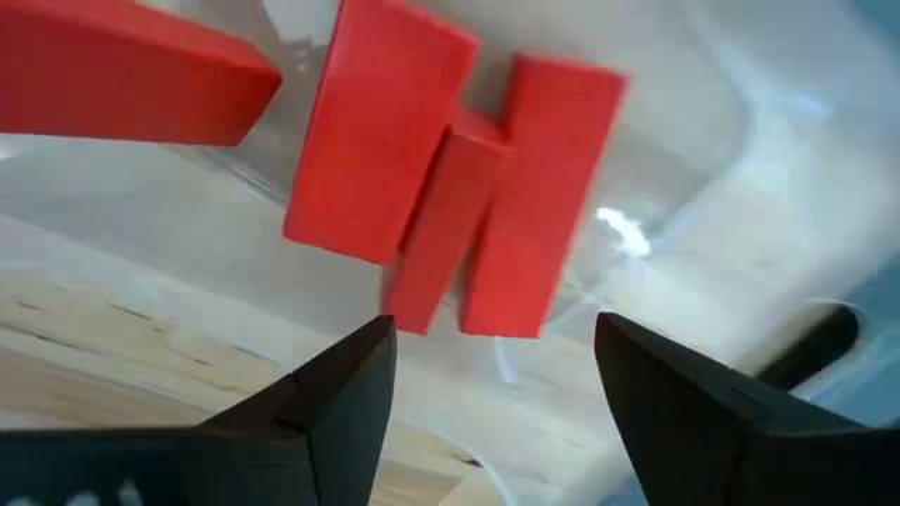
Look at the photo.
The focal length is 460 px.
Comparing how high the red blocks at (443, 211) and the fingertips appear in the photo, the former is higher.
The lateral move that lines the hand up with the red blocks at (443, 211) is 1.4 cm left.
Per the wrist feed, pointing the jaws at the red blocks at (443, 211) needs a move up.
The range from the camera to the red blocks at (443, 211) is 11.9 cm.
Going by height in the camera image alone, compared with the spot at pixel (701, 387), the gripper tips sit higher.
